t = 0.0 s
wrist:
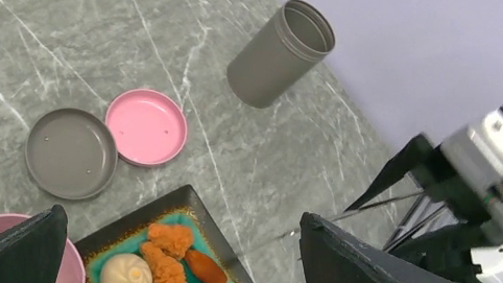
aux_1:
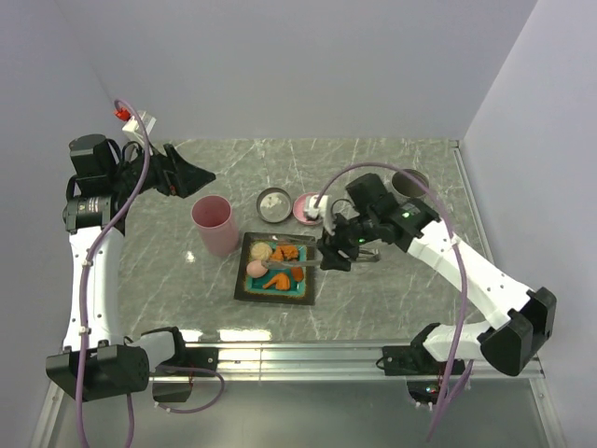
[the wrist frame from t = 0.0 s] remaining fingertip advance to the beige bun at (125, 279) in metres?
approx. 0.109 m
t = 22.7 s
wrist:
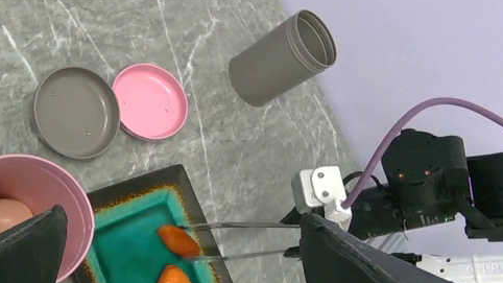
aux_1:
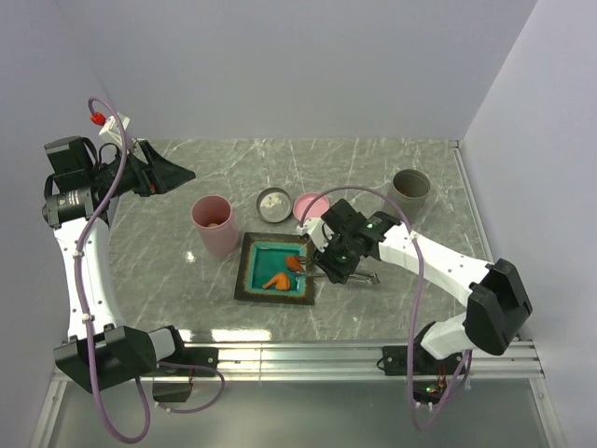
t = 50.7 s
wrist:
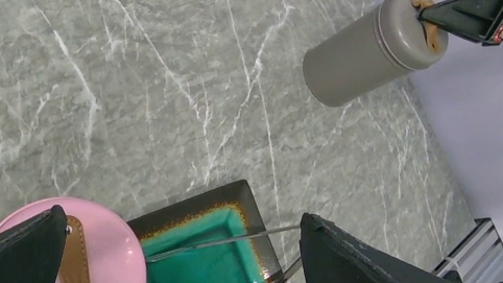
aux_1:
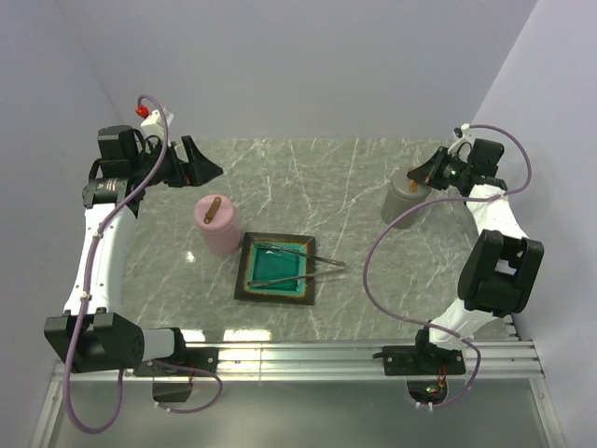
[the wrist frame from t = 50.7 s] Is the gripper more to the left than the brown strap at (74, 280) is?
no
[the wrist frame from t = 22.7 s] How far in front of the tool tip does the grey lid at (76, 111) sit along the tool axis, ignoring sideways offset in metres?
approx. 0.301 m
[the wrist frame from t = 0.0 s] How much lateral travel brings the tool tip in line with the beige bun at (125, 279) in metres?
left: 0.073 m
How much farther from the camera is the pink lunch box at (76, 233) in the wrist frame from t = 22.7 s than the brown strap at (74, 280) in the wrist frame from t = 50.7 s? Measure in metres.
0.089 m
